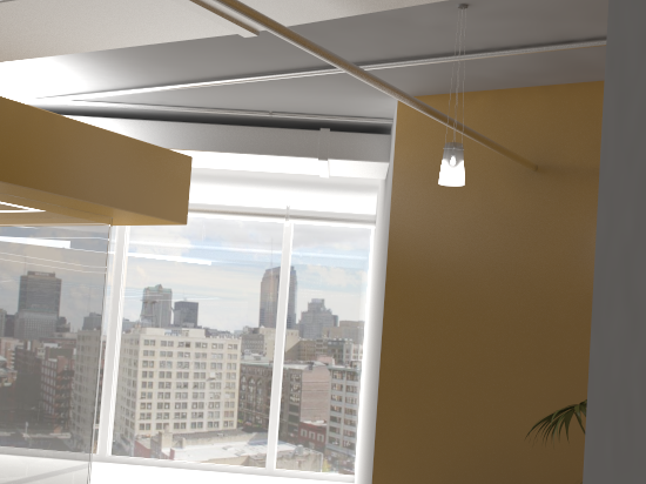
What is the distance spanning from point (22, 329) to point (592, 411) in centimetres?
847

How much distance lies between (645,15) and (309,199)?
49.5 ft

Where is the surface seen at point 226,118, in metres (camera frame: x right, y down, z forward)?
(-1.03, -1.31, 11.08)

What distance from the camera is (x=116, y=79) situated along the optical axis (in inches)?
384

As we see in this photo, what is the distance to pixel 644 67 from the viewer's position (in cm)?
131

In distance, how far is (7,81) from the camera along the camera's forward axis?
10.1 metres

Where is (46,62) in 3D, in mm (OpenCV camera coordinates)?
(-2486, -1609, 9322)

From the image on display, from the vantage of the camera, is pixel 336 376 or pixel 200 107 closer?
pixel 200 107

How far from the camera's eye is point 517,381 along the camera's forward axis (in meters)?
8.81

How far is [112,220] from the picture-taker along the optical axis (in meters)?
10.3

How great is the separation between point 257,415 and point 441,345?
8.75 m

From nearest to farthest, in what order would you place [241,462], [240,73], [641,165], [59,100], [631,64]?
[641,165] → [631,64] → [240,73] → [59,100] → [241,462]

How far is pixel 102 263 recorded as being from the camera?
10191mm

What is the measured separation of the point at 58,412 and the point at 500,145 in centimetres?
476

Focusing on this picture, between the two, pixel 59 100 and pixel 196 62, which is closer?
pixel 196 62

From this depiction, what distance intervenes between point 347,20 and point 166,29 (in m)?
1.64

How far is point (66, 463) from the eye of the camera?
9.75m

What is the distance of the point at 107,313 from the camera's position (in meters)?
17.7

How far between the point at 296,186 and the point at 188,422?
191 inches

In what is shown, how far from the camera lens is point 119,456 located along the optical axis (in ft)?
57.1

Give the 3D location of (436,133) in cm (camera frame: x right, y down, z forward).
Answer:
(102, -98, 951)

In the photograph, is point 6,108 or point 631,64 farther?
point 6,108

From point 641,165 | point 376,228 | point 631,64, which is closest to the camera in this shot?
point 641,165
